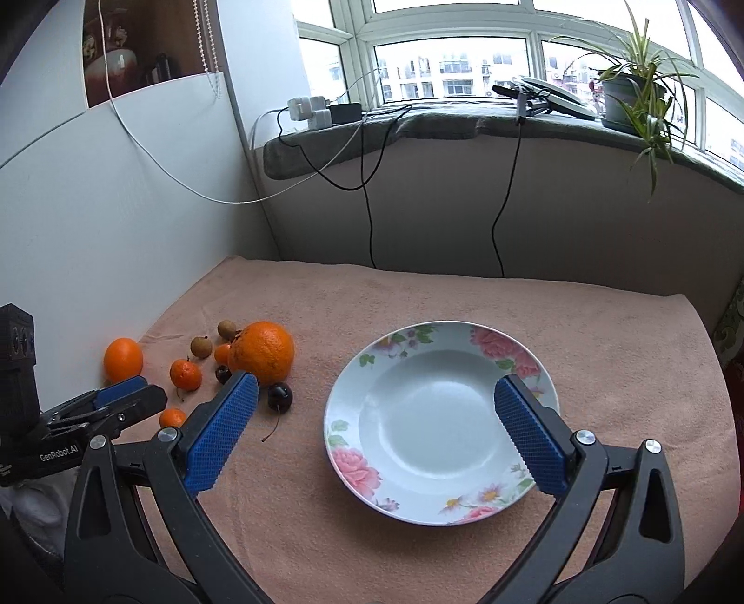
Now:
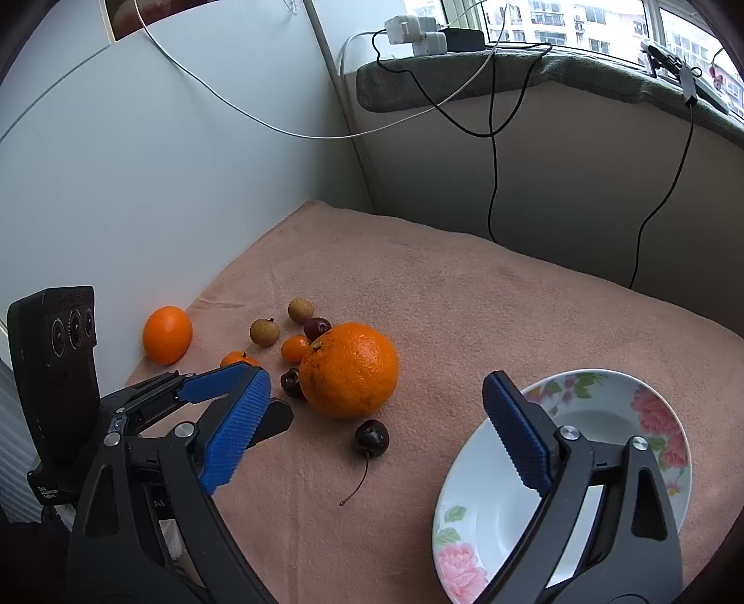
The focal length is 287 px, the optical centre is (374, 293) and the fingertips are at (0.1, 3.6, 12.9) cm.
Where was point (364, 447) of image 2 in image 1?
[274, 399]
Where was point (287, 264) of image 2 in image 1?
[214, 302]
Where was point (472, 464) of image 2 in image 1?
[346, 391]
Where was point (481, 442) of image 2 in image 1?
[349, 375]
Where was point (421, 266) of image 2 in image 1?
[310, 289]
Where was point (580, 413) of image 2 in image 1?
[427, 354]
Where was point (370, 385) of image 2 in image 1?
[273, 352]
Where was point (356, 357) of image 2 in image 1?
[262, 335]
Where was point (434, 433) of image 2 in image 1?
[324, 388]
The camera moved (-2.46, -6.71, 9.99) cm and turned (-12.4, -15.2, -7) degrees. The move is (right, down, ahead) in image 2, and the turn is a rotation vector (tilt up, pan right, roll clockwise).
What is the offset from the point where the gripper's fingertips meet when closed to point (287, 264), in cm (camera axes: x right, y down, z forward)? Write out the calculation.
Same point in image 1: (214, 302)
Lens distortion: large, but it mostly cancels out here
Corrected for the turn = (214, 302) rotated by (12.4, 15.2, 7) degrees = (304, 228)
Disparity in y = 228 - 264 = -36 px
Pixels from centre = 228 - 293 = -65 px
Depth = (focal length * move down - pixels from centre * move ahead) / disparity = (287 * (-6.71) - (-65) * 9.99) / (-36) = (-1925.77 - (-649.35)) / (-36) = -1276.42 / (-36) = 35.5 cm
Right of the camera ~ -11.2 cm
Down from the camera ~ -3.8 cm
Offset = (right, down, depth) - fingertips = (-11.2, -3.8, 35.5) - (0.1, 3.6, 12.9) = (-11.3, -7.4, 22.6) cm
If I closed now, would that point be between the fingertips? no
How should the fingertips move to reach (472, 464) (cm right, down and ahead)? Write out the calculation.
Same point in image 1: (346, 391)
Lens distortion: too large to triangulate
Estimated depth ~ 13.5 cm
Right of the camera ~ 5.6 cm
Down from the camera ~ 9.8 cm
Offset = (right, down, depth) - fingertips = (5.6, 9.8, 13.5) - (0.1, 3.6, 12.9) = (5.5, 6.2, 0.6) cm
If I closed now, would that point be between the fingertips? no
